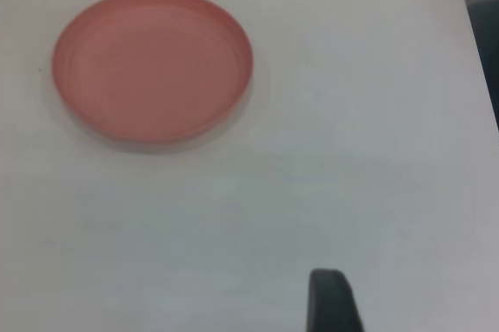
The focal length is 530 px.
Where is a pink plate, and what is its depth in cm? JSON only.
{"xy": [153, 65], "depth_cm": 55.5}
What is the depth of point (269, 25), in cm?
59.9
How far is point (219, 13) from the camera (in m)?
0.583
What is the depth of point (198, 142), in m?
0.512
